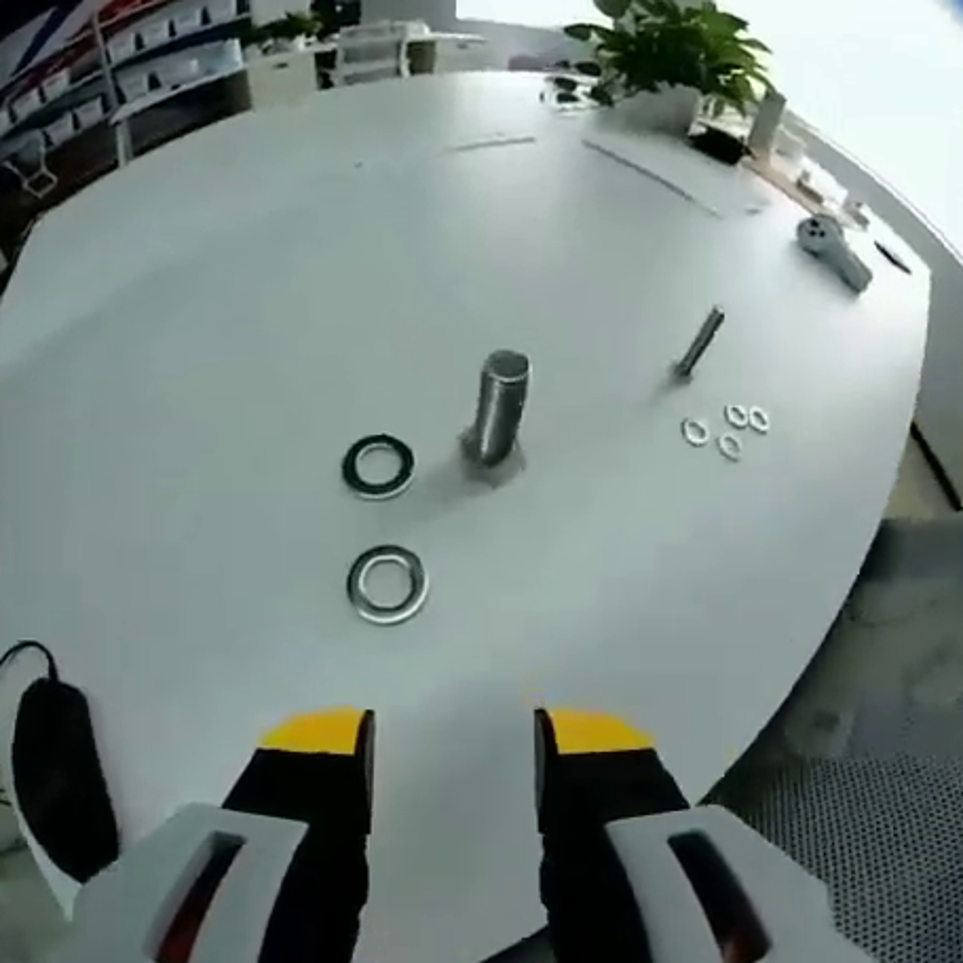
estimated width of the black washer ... 1.4 inches
